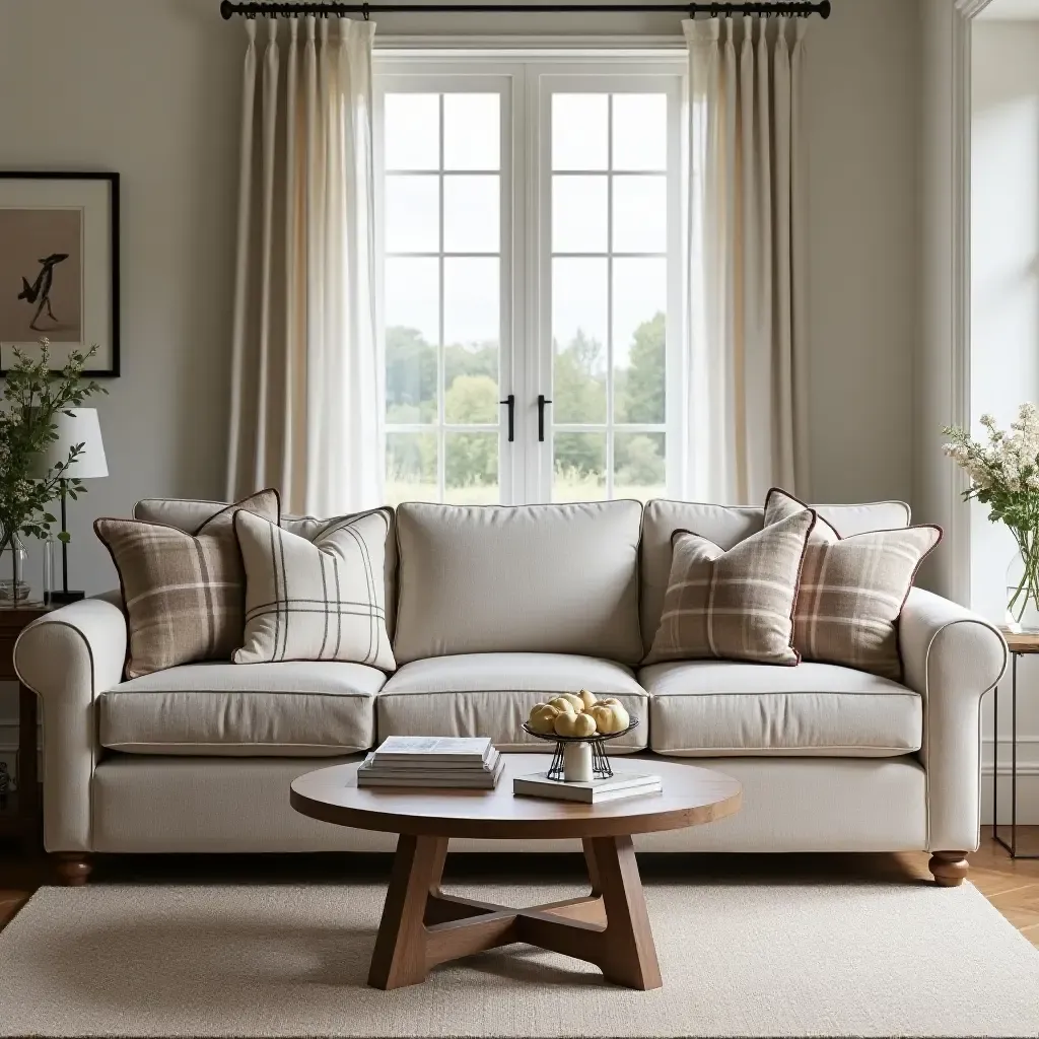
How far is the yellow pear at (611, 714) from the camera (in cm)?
254.3
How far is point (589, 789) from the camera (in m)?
2.506
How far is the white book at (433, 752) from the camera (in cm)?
260.9
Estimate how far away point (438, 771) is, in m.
2.570
